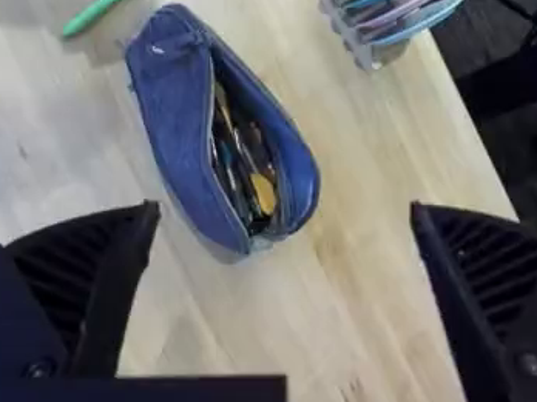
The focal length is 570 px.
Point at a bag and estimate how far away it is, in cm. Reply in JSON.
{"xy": [227, 142], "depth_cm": 51.9}
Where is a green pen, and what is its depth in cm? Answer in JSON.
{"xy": [96, 10], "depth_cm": 50.9}
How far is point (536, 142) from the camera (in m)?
2.236
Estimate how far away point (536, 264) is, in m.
0.138
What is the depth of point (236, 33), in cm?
59.2
